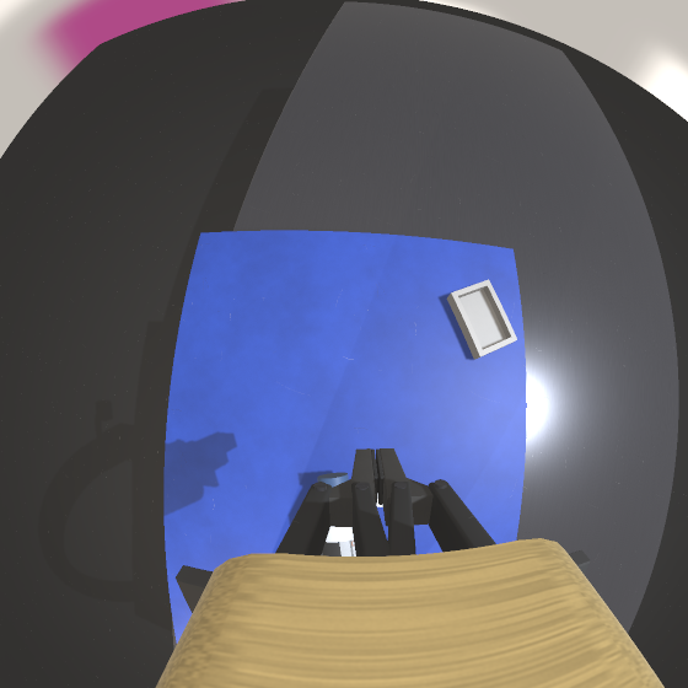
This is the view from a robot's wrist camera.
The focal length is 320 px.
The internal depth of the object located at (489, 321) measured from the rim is 1.2 cm.
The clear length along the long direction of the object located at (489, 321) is 6.7 cm.
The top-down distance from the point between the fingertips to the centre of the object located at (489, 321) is 19.4 cm.
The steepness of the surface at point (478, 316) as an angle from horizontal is 0°.
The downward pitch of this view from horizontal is 77°.
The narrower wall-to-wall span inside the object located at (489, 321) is 4.2 cm.
